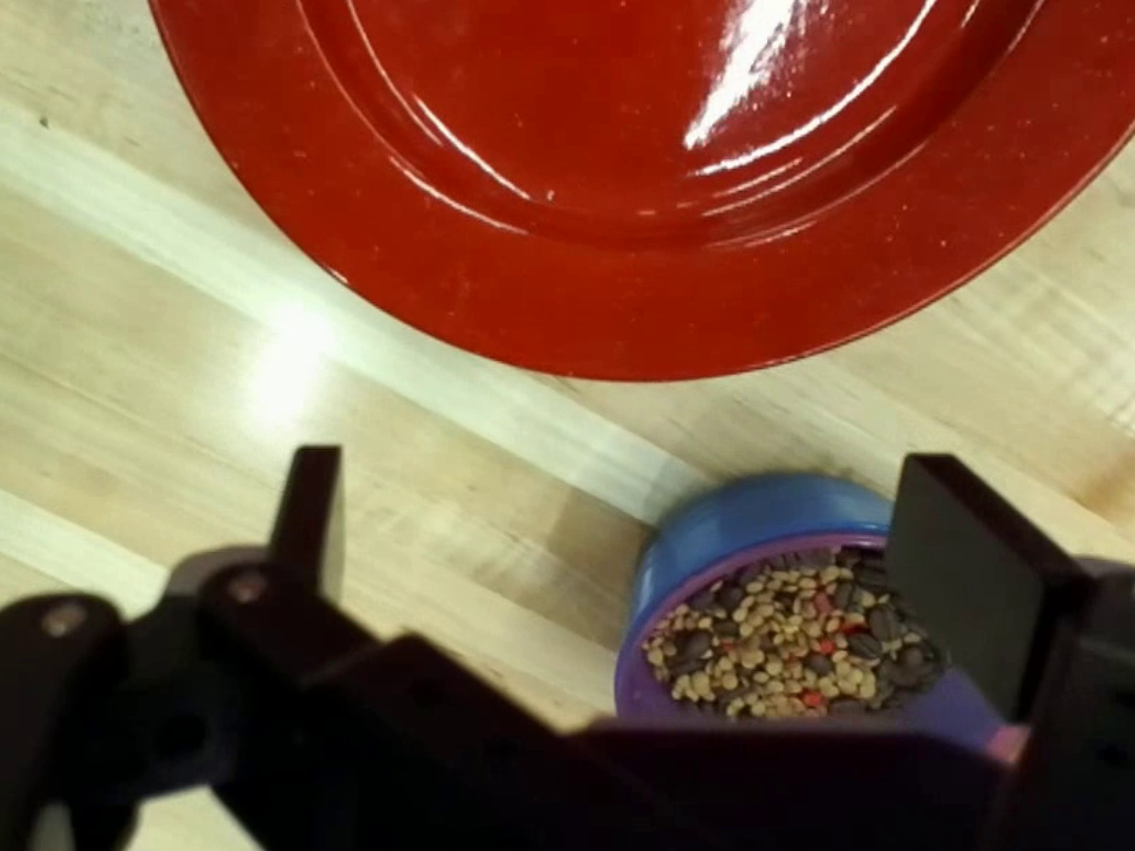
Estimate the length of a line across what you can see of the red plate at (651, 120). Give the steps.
Actual size ≈ 23.0 cm
Edge pixels: (209, 131), (1131, 131)
Size in pixels = 1131 - 209 = 922 px
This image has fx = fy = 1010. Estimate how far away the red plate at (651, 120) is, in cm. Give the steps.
Distance = focal length · actual size / size in pixels = 1010 · 23.0 / 922 = 25.2 cm
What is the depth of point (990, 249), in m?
0.264
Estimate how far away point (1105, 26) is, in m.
0.242
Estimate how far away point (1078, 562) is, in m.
0.131
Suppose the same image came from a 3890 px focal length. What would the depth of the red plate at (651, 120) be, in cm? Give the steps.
Distance = focal length · actual size / size in pixels = 3890 · 23.0 / 922 = 97.0 cm
